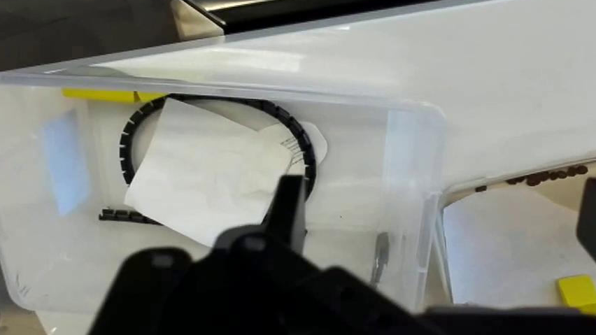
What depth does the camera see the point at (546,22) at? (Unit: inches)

15.8 in

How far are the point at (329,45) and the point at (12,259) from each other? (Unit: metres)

0.302 m

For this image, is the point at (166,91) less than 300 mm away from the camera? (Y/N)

N

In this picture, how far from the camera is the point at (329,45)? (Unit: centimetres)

43.2 cm

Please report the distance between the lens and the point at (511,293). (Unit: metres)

0.482 m

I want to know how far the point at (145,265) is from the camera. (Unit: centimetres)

10.9 cm

